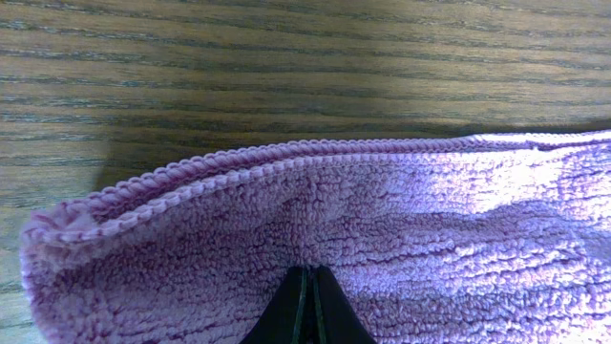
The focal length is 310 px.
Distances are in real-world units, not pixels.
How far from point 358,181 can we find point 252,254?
0.125 ft

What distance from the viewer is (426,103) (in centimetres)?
10.4

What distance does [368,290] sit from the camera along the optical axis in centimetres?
9.8

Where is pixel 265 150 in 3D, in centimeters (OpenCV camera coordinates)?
(-1.2, -0.6, 8.8)

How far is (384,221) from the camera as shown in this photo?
0.324 ft

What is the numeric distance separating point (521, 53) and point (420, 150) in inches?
2.21

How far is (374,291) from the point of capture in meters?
0.099

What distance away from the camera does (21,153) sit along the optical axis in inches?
2.97

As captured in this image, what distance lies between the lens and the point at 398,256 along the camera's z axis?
0.099 meters

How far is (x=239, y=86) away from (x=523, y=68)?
10.2 cm

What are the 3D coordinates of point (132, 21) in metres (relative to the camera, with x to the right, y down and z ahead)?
(-0.045, -0.038, 0.078)

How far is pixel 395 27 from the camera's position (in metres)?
0.097

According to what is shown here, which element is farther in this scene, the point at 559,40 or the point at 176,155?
the point at 559,40

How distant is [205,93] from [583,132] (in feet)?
0.479

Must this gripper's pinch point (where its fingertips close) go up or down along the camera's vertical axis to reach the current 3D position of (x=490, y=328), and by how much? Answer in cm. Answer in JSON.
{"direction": "down", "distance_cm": 2.2}

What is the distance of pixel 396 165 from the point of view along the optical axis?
0.316ft

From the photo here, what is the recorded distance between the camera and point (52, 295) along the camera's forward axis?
7.5cm

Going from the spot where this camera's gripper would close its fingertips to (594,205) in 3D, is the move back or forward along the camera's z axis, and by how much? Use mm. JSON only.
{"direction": "forward", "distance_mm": 23}

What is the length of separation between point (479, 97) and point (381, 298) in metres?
0.077

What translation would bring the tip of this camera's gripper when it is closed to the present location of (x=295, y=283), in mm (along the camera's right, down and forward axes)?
(-2, -5, -16)

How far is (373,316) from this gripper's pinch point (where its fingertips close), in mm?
26

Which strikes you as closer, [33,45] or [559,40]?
[33,45]

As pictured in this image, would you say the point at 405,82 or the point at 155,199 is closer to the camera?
the point at 155,199

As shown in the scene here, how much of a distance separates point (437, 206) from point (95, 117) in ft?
0.341

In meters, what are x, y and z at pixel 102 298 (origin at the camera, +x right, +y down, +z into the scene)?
(-0.054, 0.033, 0.080)
